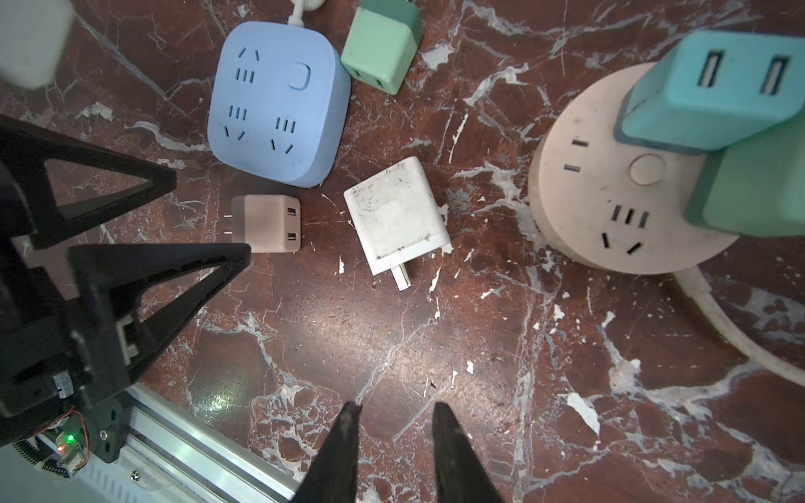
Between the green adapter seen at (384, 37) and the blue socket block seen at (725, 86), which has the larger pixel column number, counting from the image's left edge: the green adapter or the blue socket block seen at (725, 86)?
the blue socket block
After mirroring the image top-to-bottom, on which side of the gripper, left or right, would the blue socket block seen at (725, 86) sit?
right
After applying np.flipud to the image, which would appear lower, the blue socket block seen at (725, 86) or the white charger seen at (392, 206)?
the blue socket block
